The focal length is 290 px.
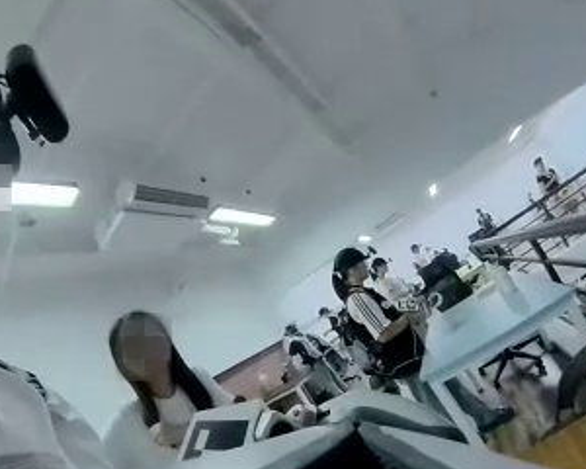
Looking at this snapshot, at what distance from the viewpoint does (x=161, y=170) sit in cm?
310.9

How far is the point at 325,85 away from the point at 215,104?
4.069ft

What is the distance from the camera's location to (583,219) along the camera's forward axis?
29.56 inches

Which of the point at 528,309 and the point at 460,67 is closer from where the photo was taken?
the point at 528,309

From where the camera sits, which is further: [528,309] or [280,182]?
[280,182]

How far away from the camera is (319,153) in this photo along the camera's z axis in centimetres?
426.6

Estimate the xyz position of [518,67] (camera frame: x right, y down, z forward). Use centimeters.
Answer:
(300.1, -252.6, 321.0)

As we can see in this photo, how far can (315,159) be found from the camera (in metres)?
4.368

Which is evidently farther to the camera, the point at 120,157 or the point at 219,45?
the point at 120,157

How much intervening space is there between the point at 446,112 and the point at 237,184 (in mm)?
3115

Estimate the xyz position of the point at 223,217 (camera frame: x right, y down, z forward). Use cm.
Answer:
(-79.0, -19.4, 344.6)

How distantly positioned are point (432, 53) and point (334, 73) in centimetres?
141.6

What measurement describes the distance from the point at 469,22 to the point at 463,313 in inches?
142.30

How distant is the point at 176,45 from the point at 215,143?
121.8 cm

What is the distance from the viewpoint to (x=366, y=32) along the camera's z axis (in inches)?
109.16

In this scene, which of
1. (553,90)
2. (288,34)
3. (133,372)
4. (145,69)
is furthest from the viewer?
(553,90)

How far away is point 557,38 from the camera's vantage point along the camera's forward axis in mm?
2827

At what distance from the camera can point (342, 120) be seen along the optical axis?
390.4 cm

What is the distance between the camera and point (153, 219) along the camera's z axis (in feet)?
9.085

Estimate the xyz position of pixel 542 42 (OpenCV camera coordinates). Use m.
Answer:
(3.254, -2.906, 2.935)

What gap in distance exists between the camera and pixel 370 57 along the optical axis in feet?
10.170

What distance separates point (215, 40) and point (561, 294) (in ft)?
9.223

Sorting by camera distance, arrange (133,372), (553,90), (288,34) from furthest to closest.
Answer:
1. (553,90)
2. (288,34)
3. (133,372)
